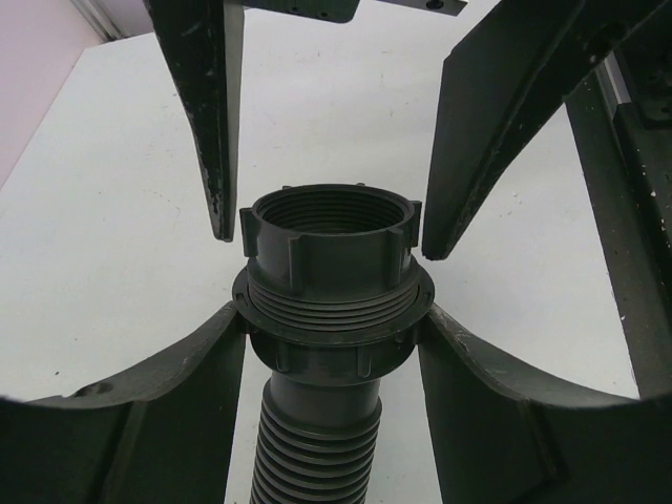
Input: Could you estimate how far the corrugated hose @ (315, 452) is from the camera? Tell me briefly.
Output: Depth: 5.3 inches.
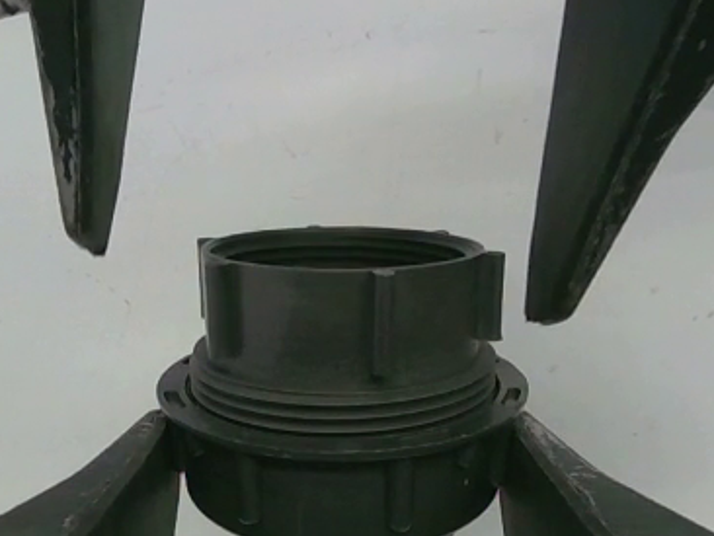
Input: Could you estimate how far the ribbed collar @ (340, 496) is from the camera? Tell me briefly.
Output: Depth: 4.9 inches.
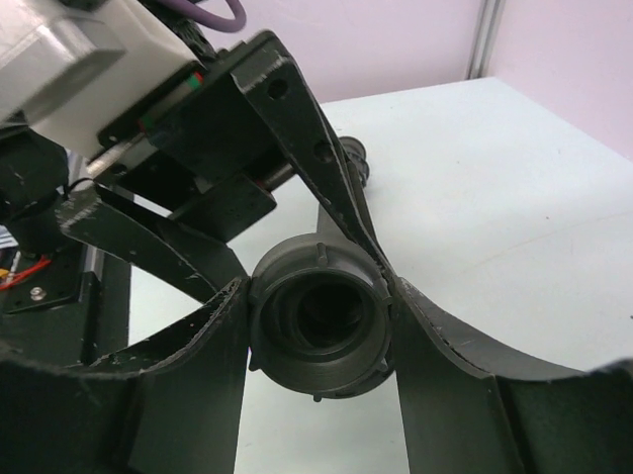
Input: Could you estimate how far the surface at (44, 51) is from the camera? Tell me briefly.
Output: Depth: 4.0 inches.
